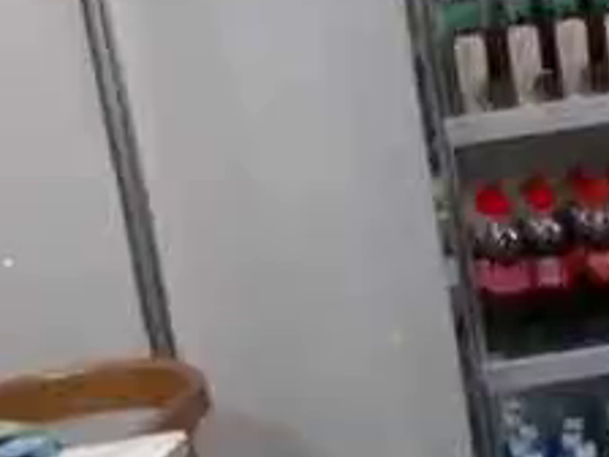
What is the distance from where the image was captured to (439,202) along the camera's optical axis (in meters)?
1.175

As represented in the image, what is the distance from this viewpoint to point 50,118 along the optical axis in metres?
1.959

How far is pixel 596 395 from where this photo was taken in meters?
1.432

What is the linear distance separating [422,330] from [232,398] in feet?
1.411

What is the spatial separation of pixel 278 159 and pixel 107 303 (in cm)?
46.9

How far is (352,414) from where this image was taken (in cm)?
187.9

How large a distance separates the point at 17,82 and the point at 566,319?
4.065 feet

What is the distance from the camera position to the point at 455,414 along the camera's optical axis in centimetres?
182.3

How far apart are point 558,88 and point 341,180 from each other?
648 millimetres

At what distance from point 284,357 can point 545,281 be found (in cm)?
77.8

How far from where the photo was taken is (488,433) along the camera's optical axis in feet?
3.855

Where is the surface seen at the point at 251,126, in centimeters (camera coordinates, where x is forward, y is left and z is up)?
(188.1, 9.4, 20.1)

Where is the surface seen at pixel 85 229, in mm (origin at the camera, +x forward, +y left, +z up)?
(1960, 432, -8)

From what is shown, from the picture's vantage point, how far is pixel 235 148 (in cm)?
189.0

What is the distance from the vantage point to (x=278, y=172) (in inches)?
73.78

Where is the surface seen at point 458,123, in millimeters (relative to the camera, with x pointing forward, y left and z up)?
(1245, -217, 145)

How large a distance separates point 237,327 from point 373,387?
30.8 centimetres

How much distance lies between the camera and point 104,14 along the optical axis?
1.905 m
